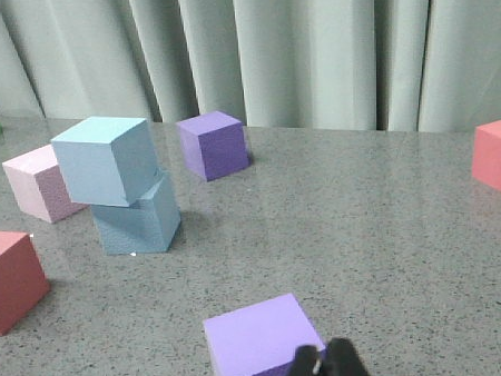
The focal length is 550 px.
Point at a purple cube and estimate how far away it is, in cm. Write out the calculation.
Pixel: (213, 138)
Opposite edges: (206, 113), (221, 176)
Apparent size = √((221 - 206)² + (176 - 113)²) = 65 px
True size ≈ 8.1 cm
Depth = focal length × true size / apparent size = 550 × 8.1 / 65 = 68.5 cm
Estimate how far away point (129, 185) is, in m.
0.487
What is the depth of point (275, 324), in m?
0.341
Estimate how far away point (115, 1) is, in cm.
79.4
